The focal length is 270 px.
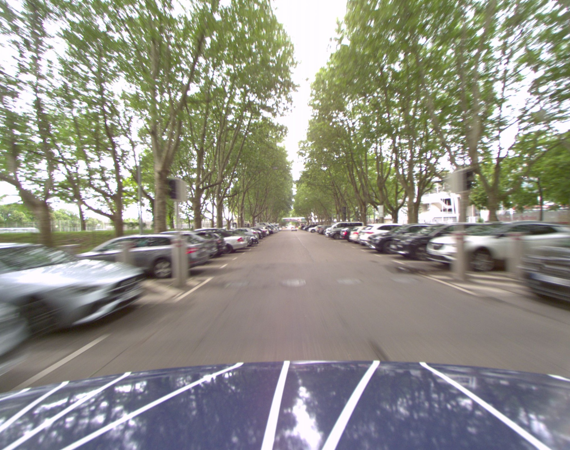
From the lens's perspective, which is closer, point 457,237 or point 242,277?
point 457,237

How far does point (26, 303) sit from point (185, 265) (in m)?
3.45

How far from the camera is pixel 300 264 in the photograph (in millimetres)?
9301

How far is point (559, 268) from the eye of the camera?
4.47 m

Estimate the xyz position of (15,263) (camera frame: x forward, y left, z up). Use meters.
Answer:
(5.40, 5.43, -0.77)

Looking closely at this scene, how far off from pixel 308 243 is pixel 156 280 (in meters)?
10.7

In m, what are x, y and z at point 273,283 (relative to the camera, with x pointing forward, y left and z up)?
(7.86, 0.32, -1.72)

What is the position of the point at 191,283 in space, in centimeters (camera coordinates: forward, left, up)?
(799, 281, -177)

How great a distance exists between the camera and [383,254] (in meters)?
12.0

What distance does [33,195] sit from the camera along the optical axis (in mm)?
16359

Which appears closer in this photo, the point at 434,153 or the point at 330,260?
the point at 330,260

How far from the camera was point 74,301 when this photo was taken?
162 inches

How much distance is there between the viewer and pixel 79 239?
23910mm

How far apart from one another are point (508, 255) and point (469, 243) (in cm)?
113

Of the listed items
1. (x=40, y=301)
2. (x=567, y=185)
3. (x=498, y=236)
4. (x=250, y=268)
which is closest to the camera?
(x=40, y=301)

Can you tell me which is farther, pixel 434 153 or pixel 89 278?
pixel 434 153

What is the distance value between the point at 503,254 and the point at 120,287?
10148 millimetres

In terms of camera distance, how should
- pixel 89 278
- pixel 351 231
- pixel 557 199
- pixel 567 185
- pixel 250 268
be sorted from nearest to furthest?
pixel 89 278, pixel 250 268, pixel 351 231, pixel 567 185, pixel 557 199

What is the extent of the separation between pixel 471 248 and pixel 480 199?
167ft

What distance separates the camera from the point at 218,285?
7.64m

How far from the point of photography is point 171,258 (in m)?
8.47

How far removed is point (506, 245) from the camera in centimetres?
800

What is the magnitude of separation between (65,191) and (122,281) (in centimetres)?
4185
